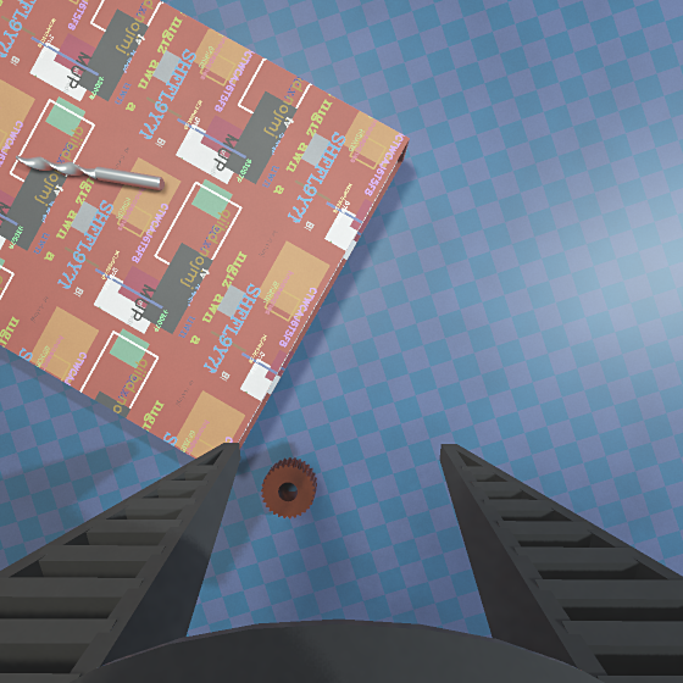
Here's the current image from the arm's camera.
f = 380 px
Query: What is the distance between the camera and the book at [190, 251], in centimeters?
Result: 15.5
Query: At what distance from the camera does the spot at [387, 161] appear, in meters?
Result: 0.152
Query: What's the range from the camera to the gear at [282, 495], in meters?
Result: 0.166
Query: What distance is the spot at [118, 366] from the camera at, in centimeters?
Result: 15.6
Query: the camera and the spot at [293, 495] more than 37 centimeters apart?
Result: no
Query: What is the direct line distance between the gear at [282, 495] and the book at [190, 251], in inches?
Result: 4.4
